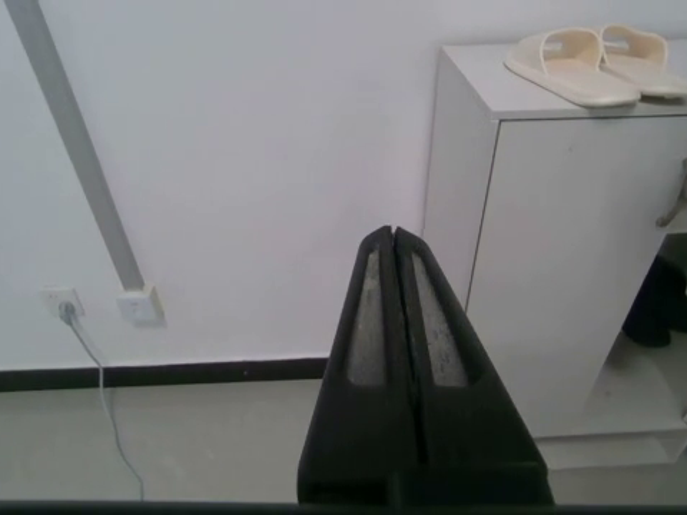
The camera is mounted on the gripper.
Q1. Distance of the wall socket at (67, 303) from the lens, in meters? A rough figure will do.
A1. Its depth is about 0.95 meters.

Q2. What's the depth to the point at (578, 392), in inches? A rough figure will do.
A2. Roughly 31 inches.

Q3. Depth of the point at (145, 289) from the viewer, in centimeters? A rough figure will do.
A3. It's roughly 93 centimeters from the lens.

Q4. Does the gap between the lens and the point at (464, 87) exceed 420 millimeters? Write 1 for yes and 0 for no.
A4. 1

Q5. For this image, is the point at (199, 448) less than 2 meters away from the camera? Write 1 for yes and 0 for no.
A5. 1

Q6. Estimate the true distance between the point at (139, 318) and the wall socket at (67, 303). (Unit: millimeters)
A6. Straight line: 144 millimeters.

